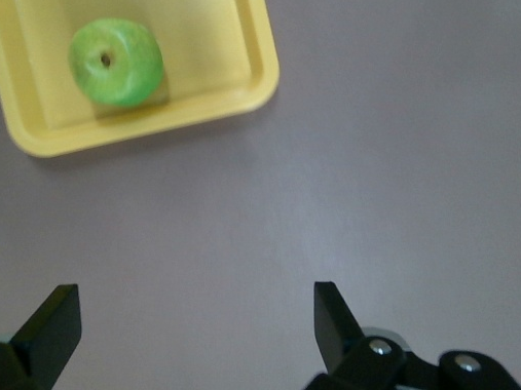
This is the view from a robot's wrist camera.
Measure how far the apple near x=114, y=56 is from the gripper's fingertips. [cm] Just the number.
21.9

